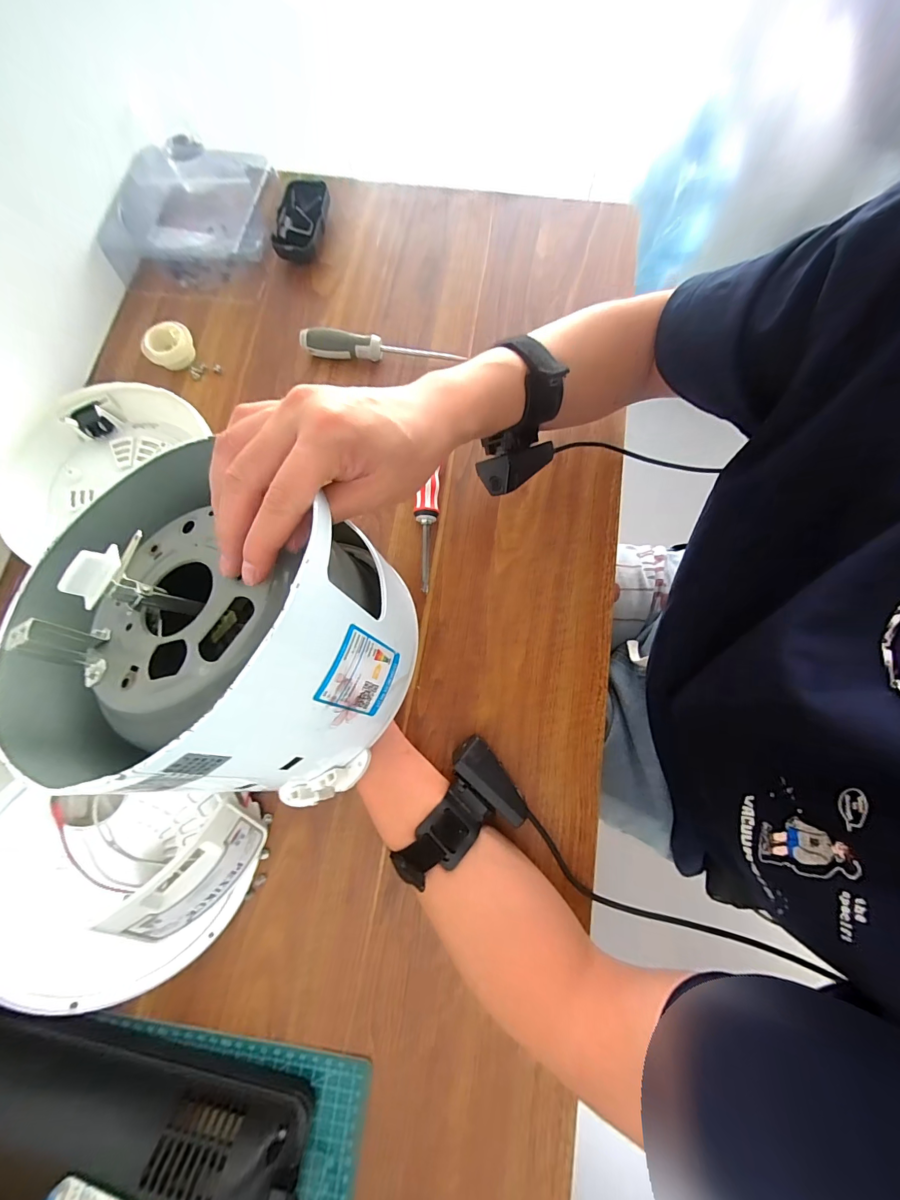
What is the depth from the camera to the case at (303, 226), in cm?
50.3
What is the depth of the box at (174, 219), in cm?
49.4
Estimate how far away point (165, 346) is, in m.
0.442
